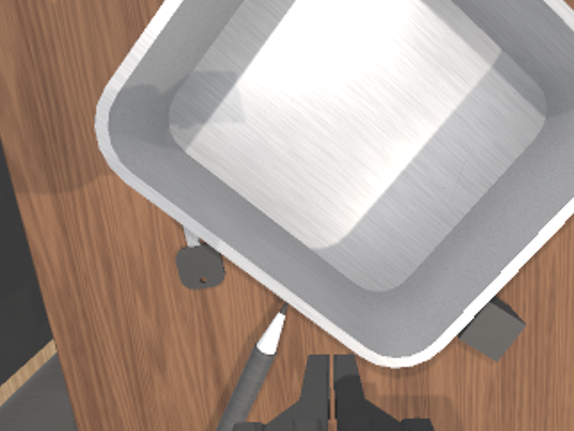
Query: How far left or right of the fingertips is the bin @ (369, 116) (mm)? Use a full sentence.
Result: Compared with the fingertips, the bin @ (369, 116) sits off to the side by 24 millimetres to the right.
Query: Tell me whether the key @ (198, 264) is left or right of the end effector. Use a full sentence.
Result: To bring the tool in line with the key @ (198, 264), nudge it left.
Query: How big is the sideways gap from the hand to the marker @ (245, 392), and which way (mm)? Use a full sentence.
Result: The sideways correction needed to align the end effector with the marker @ (245, 392) is 53 millimetres to the left.
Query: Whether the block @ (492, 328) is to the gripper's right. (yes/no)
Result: Yes.
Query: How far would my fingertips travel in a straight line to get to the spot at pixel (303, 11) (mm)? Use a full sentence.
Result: The gap from the gripper tips to the spot at pixel (303, 11) is around 194 millimetres.
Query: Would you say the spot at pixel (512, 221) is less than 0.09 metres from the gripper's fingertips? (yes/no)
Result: No.
